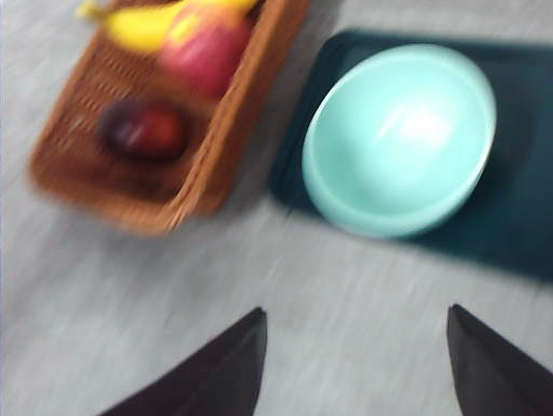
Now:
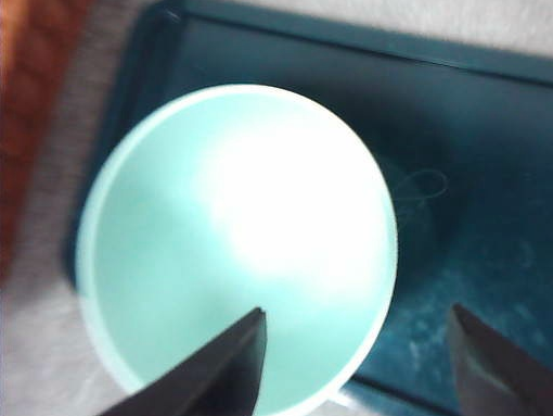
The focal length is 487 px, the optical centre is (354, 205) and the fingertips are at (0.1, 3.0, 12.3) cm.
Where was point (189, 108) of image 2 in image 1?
[367, 70]
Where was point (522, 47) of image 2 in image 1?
out of view
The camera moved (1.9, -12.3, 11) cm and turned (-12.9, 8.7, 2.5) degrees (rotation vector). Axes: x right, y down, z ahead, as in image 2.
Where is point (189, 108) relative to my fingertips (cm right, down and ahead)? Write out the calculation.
Match in image 1: (367, 70)
Lens distortion: small
Without the rotation = (367, 70) rotated by (12.9, -8.7, -2.5) degrees = (281, -59)
Parallax in y = -59 - 108 = -167 px
Pixels from centre = -59 - 205 = -264 px
Depth = (focal length * move down - pixels from centre * move ahead) / parallax = (487 * (-12.3) - (-264) * 11) / (-167) = (-5990.1 - (-2904)) / (-167) = -3086.1 / (-167) = 18.5 cm
Right of the camera = (x - centre x) * depth / focal length = (189 - 354) * 18.5 / 487 = -6.3 cm
Down from the camera = (y - centre y) * depth / focal length = (108 - 205) * 18.5 / 487 = -3.7 cm
From the fingertips = (right, down, depth) - fingertips = (-6.3, -3.7, 18.5) - (0.1, 3.0, 12.3) = (-6.4, -6.7, 6.2) cm
If I closed now, would that point be between the fingertips? no
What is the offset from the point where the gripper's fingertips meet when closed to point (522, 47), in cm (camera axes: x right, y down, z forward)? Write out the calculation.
Match in image 1: out of view, so can't triangulate
Estimated depth: about 21.1 cm
Right of the camera = (x - centre x) * depth / focal length = (522 - 354) * 21.1 / 487 = 7.3 cm
Down from the camera = (y - centre y) * depth / focal length = (47 - 205) * 21.1 / 487 = -6.8 cm
From the fingertips = (right, down, depth) - fingertips = (7.3, -6.8, 21.1) - (0.1, 3.0, 12.3) = (7.2, -9.8, 8.8) cm
If I closed now, would that point be between the fingertips? no
